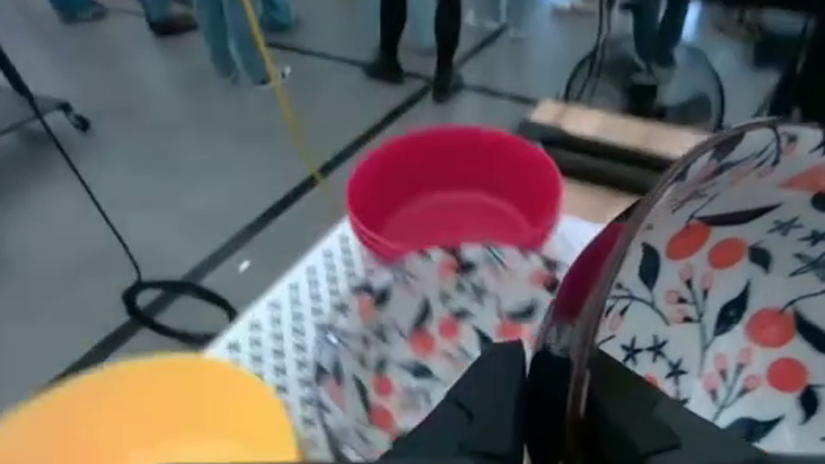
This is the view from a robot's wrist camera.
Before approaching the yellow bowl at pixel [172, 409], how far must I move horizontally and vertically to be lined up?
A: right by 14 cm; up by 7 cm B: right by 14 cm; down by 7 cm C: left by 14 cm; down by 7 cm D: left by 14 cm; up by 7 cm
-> C
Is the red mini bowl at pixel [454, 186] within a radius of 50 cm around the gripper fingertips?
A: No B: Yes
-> B
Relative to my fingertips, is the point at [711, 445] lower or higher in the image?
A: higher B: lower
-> B
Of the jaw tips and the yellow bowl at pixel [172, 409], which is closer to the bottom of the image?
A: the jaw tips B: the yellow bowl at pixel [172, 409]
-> B
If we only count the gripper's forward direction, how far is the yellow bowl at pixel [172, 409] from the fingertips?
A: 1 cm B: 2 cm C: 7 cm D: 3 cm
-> C
